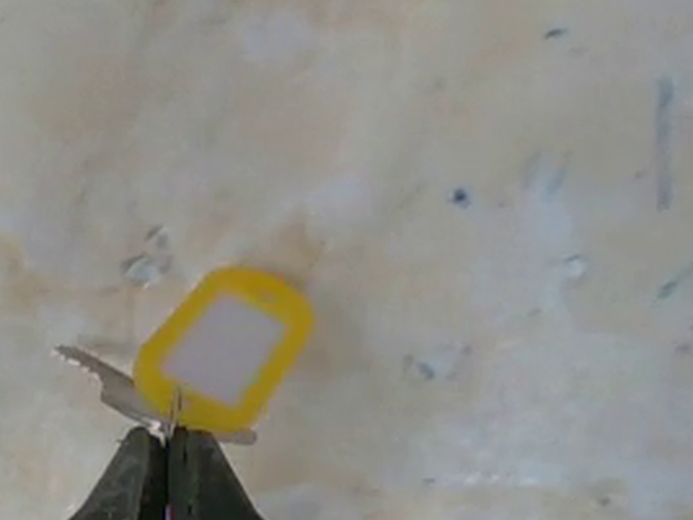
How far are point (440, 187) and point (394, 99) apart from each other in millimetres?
19

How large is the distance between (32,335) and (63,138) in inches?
1.59

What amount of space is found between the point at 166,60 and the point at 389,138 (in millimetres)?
46

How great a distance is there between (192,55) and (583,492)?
0.115 metres

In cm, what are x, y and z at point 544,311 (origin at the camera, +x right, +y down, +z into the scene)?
(3.8, 1.0, 20.4)

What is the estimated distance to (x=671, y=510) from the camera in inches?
8.07

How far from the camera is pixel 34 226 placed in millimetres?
200

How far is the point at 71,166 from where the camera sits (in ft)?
0.656

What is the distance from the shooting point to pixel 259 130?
20.1 centimetres

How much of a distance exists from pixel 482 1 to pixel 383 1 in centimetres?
1.9

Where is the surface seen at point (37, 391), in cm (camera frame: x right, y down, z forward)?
(-6.3, 2.7, 20.1)

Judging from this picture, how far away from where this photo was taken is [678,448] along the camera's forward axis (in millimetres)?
205

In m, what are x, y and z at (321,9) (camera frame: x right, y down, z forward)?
(-0.005, -0.049, 0.201)

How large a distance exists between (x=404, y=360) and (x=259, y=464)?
0.116 ft

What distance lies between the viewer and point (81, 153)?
0.200 meters

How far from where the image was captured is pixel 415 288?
0.203 m

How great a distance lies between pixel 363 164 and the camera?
20.2 cm

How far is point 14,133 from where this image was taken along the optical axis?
0.200 m
